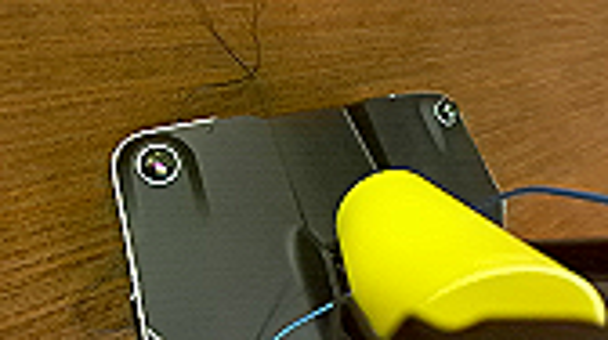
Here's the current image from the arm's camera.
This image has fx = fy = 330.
Q1. Let me know the depth of the yellow bowl near <443, 255>.
A1. About 131 millimetres

Q2. Let me know the depth of point <446, 135>.
A2. About 656 millimetres

Q3. Let me know the depth of point <588, 103>.
A3. About 1319 millimetres

Q4. Let me know the depth of point <494, 247>.
A4. About 127 millimetres

Q5. Let me know the depth of point <410, 255>.
A5. About 140 millimetres

Q6. Let me know the depth of point <244, 218>.
A6. About 454 millimetres

Q7. Estimate the extra distance from the camera to point <446, 70> compared with point <396, 160>.
A7. About 463 millimetres

Q8. I need the actual distance from the yellow bowl near <443, 255> to point <446, 70>, not the on-screen one.
A8. About 1064 millimetres

